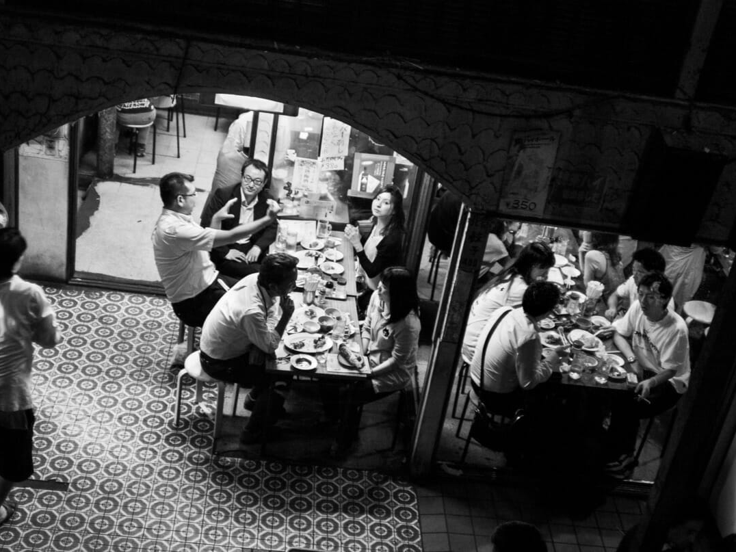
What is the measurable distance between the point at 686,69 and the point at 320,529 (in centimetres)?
487

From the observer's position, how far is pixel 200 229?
319 inches

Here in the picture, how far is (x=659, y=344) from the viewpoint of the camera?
791 centimetres

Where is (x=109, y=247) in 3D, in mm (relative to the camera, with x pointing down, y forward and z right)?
(-371, 10738, -3335)

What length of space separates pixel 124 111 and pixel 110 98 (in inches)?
248

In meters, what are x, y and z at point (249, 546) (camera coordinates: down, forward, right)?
(2.27, 6.97, -1.00)

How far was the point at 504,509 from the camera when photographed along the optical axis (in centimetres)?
782

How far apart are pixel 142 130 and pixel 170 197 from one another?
6.57 meters

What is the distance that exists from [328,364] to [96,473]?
229 cm

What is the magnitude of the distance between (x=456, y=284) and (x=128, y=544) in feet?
11.4

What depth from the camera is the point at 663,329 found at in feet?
25.8

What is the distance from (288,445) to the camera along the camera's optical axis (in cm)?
809

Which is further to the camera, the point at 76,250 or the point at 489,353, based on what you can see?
the point at 76,250

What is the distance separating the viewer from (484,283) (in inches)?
381

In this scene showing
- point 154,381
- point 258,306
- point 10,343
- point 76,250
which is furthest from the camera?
point 76,250

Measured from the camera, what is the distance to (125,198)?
39.4 ft

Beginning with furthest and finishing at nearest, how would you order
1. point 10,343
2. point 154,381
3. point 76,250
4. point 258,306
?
1. point 76,250
2. point 154,381
3. point 258,306
4. point 10,343

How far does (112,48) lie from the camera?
6151mm

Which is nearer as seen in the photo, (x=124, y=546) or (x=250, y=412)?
(x=124, y=546)

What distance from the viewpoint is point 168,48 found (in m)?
6.17

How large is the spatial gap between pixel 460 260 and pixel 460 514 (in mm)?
2430

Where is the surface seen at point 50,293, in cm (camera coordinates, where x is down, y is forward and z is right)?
(20, 967, -369)

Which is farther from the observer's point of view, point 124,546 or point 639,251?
point 639,251
